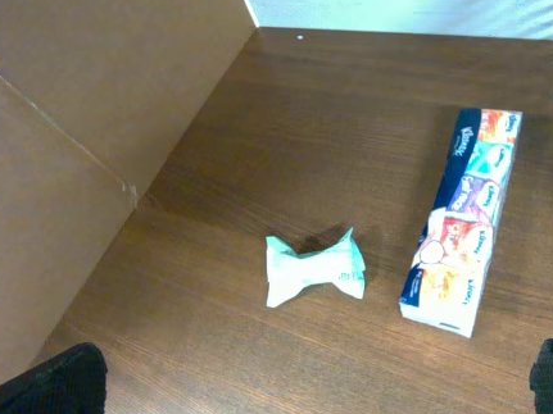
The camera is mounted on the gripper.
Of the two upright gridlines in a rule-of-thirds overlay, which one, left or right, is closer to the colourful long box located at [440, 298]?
right
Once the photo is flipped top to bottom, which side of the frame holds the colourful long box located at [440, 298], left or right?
right
